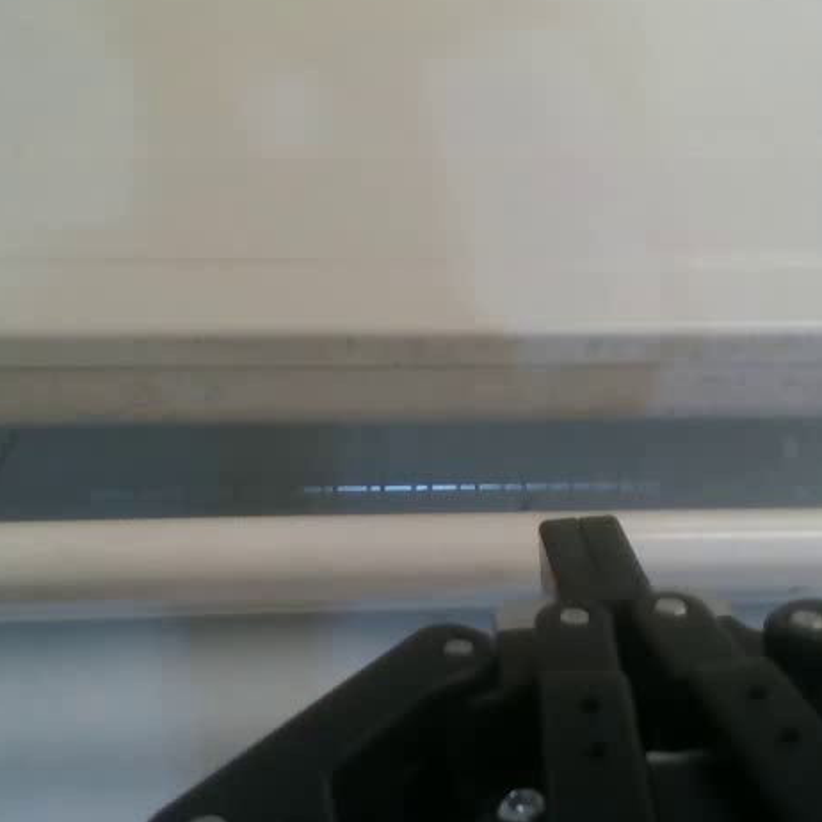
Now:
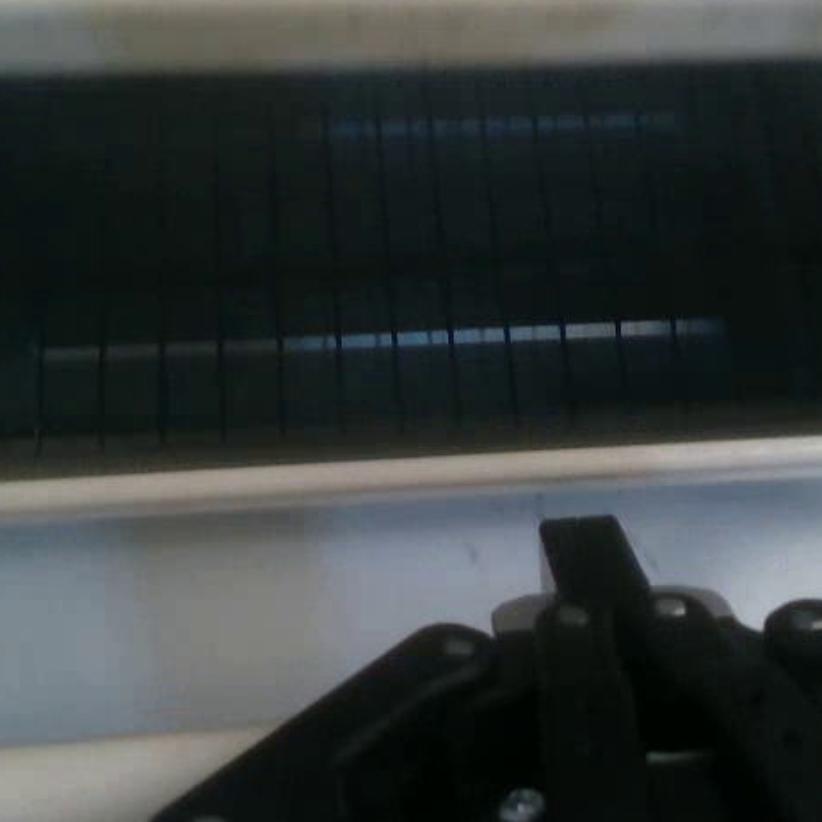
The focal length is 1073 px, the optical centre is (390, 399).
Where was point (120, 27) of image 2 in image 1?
[193, 344]
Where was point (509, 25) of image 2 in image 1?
[458, 348]
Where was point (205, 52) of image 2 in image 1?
[250, 358]
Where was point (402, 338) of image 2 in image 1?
[390, 493]
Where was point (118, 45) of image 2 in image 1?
[191, 354]
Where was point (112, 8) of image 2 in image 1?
[190, 332]
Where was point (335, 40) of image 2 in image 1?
[339, 353]
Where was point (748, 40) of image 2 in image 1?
[623, 360]
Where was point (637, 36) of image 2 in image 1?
[546, 356]
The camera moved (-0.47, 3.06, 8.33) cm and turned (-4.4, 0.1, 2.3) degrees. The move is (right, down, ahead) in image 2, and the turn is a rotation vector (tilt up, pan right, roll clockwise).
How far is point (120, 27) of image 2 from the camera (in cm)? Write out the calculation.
Same point in image 1: (193, 344)
Lens distortion: small
With the camera's turn undone = (193, 344) rotated by (4.4, -0.1, -2.3) degrees = (186, 269)
Parallax in y = 269 - 27 = 242 px
Pixels from centre = 269 - 399 = -130 px
Depth = (focal length × move down - pixels from centre × move ahead) / parallax = (1073 × 3.06 - (-130) × 8.33) / 242 = (3283.38 - (-1082.9)) / 242 = 4366.28 / 242 = 18.0 cm
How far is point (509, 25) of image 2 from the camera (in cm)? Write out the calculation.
Same point in image 1: (458, 348)
Lens distortion: small
With the camera's turn undone = (458, 348) rotated by (4.4, -0.1, -2.3) degrees = (453, 262)
Parallax in y = 262 - 25 = 237 px
Pixels from centre = 262 - 399 = -137 px
Depth = (focal length × move down - pixels from centre × move ahead) / parallax = (1073 × 3.06 - (-137) × 8.33) / 237 = (3283.38 - (-1141.21)) / 237 = 4424.59 / 237 = 18.7 cm
